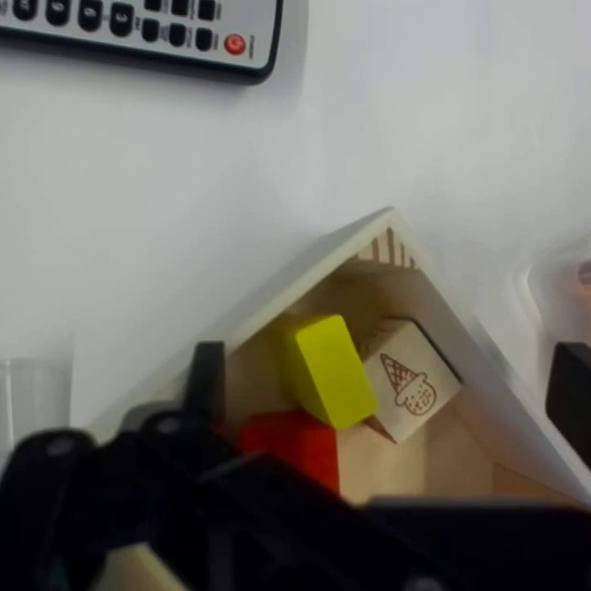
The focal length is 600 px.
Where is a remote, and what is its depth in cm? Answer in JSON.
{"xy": [211, 38], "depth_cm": 20.4}
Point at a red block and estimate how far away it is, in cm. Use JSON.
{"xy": [287, 433], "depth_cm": 19.7}
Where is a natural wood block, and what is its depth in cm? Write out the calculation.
Position in the image: (415, 382)
Endpoints: (364, 336), (427, 418)
Size in pixels = √((427 - 364)² + (418 - 336)²) = 103 px
True size ≈ 3.6 cm
Depth = focal length × true size / size in pixels = 600 × 3.6 / 103 = 21.0 cm
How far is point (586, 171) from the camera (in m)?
0.255
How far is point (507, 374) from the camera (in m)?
0.179
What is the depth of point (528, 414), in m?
0.181
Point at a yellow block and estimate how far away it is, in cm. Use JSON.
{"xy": [320, 364], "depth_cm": 17.2}
